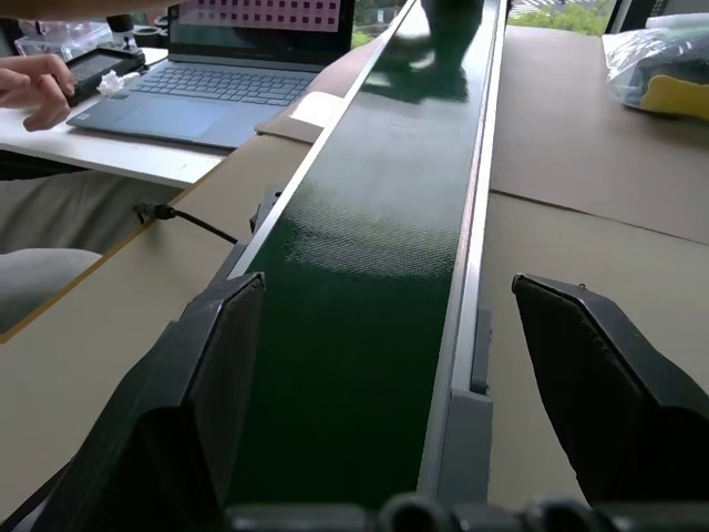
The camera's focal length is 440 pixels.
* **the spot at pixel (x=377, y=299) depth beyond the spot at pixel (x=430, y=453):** 3.2 cm
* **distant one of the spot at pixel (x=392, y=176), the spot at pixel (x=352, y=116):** the spot at pixel (x=352, y=116)
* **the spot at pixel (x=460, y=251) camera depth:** 16.0 cm
